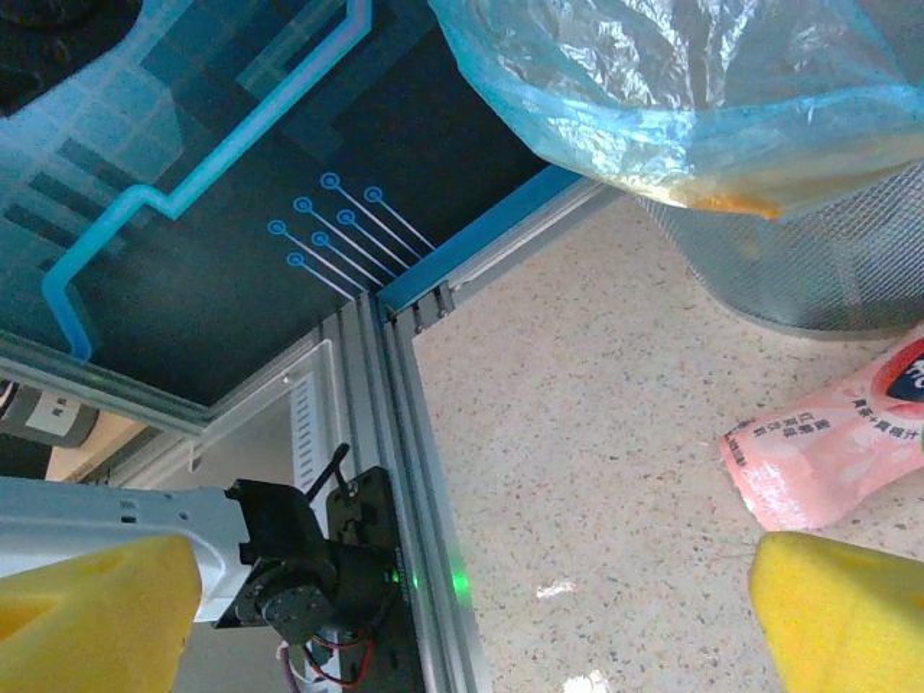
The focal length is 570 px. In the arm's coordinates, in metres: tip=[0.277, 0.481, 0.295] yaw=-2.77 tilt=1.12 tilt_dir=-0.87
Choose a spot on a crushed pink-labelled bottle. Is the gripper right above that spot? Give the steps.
Crushed pink-labelled bottle: pixel (830, 441)
Spot straight below the gripper: (766, 656)
Gap right in the image ≈ 0.059 m
Gap up in the image ≈ 0.083 m
Image right, in the arm's axes = (cos(yaw), sin(yaw)) = (cos(-2.77), sin(-2.77)) = (-0.932, -0.363)
Image up, in the arm's axes = (-sin(yaw), cos(yaw)) = (0.363, -0.932)
Move = gap right * image right + gap up * image up = 0.059 * (-0.932, -0.363) + 0.083 * (0.363, -0.932) = (-0.025, -0.099) m
New position = tip + move = (0.277, 0.481) + (-0.025, -0.099) = (0.252, 0.382) m
Distance to move = sqrt((-0.025)^2 + (-0.099)^2) = 0.102 m
Lined up (within 0.02 m)? 0.102 >= 0.02, so no
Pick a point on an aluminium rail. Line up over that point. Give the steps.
Aluminium rail: pixel (420, 478)
Spot straight below the gripper: (766, 656)
Gap right in the image ≈ -0.236 m
Gap up in the image ≈ 0.144 m
Image right, in the arm's axes = (cos(yaw), sin(yaw)) = (cos(-2.77), sin(-2.77)) = (-0.932, -0.363)
Image up, in the arm's axes = (-sin(yaw), cos(yaw)) = (0.363, -0.932)
Move = gap right * image right + gap up * image up = -0.236 * (-0.932, -0.363) + 0.144 * (0.363, -0.932) = (0.272, -0.049) m
New position = tip + move = (0.277, 0.481) + (0.272, -0.049) = (0.549, 0.432) m
Distance to move = sqrt(0.272^2 + (-0.049)^2) = 0.276 m
Already lined up (within 0.02 m)? 0.276 >= 0.02, so no
